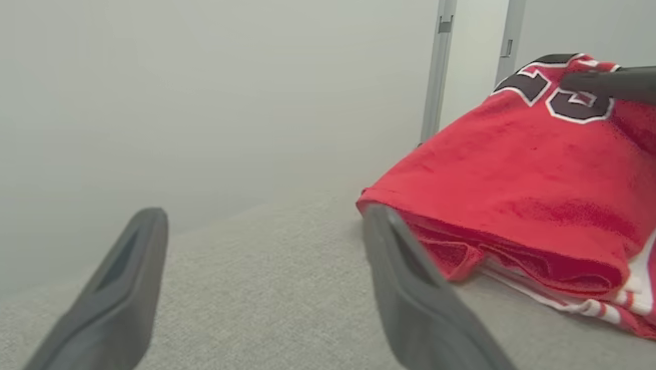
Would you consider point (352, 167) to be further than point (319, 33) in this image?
Yes

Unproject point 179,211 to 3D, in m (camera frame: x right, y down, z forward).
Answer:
(-0.207, 0.037, 0.685)

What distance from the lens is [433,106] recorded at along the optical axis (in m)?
1.151

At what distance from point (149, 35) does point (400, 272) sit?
1.867ft

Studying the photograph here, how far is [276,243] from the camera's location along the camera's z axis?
38.1 centimetres

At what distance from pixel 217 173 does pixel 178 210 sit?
7.8 cm

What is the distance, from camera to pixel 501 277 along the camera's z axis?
33.9 cm

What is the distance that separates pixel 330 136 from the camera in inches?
35.38

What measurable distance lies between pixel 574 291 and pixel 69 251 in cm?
52.6

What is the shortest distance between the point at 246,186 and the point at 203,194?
8.4 centimetres

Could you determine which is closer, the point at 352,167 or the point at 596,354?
the point at 596,354

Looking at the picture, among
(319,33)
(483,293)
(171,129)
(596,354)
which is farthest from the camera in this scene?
(319,33)

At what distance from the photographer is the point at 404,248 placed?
94 mm

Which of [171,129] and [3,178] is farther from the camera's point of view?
[171,129]

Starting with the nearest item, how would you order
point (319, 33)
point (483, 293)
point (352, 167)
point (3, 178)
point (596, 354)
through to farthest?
point (596, 354), point (483, 293), point (3, 178), point (319, 33), point (352, 167)

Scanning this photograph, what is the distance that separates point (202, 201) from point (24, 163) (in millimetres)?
259

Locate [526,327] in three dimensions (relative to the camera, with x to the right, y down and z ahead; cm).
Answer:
(10.9, 7.8, 29.4)

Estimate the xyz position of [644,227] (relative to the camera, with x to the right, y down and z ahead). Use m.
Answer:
(0.192, 0.025, 0.324)

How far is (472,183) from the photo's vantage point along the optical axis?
1.200ft

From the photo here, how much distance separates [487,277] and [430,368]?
285 mm

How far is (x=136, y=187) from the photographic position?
62.1cm

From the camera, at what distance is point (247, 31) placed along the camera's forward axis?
0.684 metres

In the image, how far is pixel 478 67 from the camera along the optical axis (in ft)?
3.650
